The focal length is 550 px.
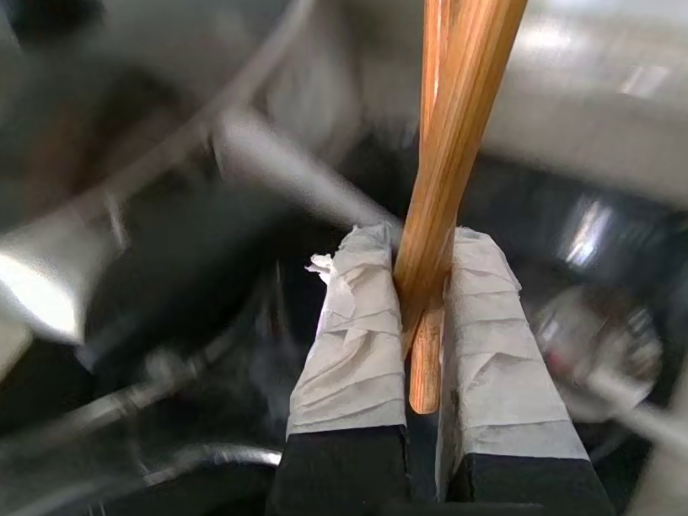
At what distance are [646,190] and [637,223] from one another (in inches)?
0.76

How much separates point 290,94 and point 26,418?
0.819 feet

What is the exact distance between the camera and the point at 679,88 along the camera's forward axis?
0.284 m

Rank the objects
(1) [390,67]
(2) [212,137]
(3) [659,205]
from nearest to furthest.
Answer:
(2) [212,137], (3) [659,205], (1) [390,67]

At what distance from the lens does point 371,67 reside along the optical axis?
0.379m

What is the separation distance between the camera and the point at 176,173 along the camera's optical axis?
0.686 feet

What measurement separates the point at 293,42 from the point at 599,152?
0.175 m

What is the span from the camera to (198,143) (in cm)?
20.2

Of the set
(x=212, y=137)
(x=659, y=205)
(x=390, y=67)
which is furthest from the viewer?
(x=390, y=67)

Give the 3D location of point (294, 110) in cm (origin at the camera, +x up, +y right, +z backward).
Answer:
(6.3, -2.1, -23.9)

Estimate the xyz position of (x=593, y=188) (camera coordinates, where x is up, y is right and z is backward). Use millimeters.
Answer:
(37, 132, -286)

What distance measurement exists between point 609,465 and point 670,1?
0.734ft

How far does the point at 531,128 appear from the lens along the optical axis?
0.306 metres

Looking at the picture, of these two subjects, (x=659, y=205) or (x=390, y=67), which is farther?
(x=390, y=67)

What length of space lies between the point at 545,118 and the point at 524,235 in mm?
77

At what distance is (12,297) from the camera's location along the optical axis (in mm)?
220

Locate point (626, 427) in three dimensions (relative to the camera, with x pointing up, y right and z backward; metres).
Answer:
(-0.069, 0.115, -0.218)

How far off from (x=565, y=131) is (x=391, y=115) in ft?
0.376

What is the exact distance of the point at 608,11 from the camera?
286 mm

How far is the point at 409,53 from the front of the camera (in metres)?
0.373

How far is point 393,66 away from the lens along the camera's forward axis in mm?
374

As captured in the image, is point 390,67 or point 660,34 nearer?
point 660,34
